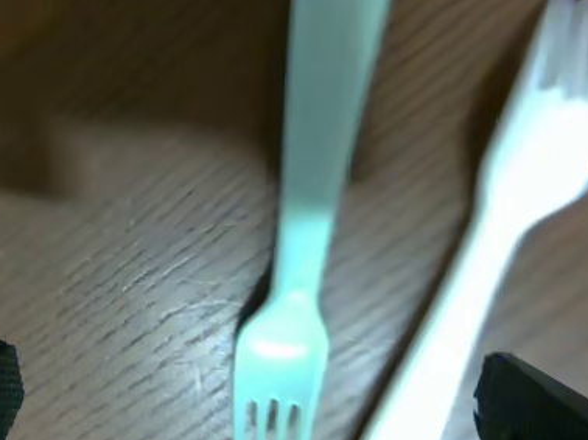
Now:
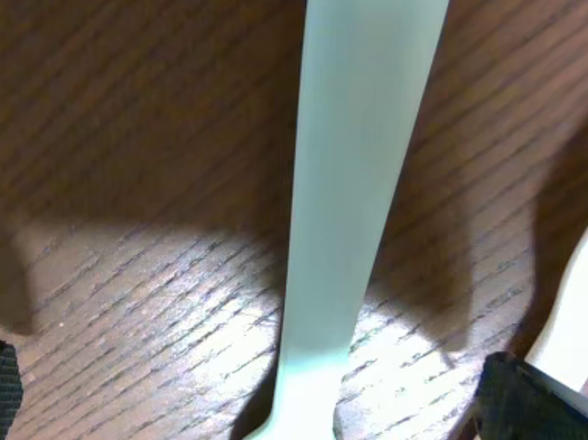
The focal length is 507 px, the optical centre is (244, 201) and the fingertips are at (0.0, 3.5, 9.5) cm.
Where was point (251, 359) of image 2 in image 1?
[253, 257]
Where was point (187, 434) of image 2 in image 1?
[203, 323]
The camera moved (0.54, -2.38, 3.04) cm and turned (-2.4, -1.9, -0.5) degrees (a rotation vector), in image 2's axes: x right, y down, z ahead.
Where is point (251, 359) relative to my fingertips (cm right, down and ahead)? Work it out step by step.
Match in image 1: (253, 257)
Lens distortion: small
Corrected for the turn = (253, 257) rotated by (2.4, 1.9, 0.5) degrees = (269, 236)
Parallax in y = 236 - 359 = -123 px
Pixels from centre = 236 - 201 = 35 px
Depth = (focal length · move down - pixels from centre · move ahead) / parallax = (507 · (-2.38) - 35 · 3.04) / (-123) = (-1206.66 - 106.4) / (-123) = -1313.06 / (-123) = 10.7 cm
Right of the camera = (x - centre x) · depth / focal length = (251 - 244) · 10.7 / 507 = 0.1 cm
Down from the camera = (y - centre y) · depth / focal length = (359 - 201) · 10.7 / 507 = 3.3 cm
Offset = (right, down, depth) - fingertips = (0.1, 3.3, 10.7) - (0.0, 3.5, 9.5) = (0.1, -0.2, 1.2) cm
Between the fingers? maybe
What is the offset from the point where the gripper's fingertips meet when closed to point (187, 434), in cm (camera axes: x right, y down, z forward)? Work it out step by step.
Match in image 1: (203, 323)
Lens distortion: small
Corrected for the turn = (203, 323) rotated by (2.4, 1.9, 0.5) degrees = (219, 300)
Parallax in y = 300 - 434 = -134 px
Pixels from centre = 300 - 201 = 99 px
Depth = (focal length · move down - pixels from centre · move ahead) / parallax = (507 · (-2.38) - 99 · 3.04) / (-134) = (-1206.66 - 300.96) / (-134) = -1507.62 / (-134) = 11.3 cm
Right of the camera = (x - centre x) · depth / focal length = (187 - 244) · 11.3 / 507 = -1.3 cm
Down from the camera = (y - centre y) · depth / focal length = (434 - 201) · 11.3 / 507 = 5.2 cm
Offset = (right, down, depth) - fingertips = (-1.3, 5.2, 11.3) - (0.0, 3.5, 9.5) = (-1.3, 1.7, 1.8) cm
Between the fingers? no
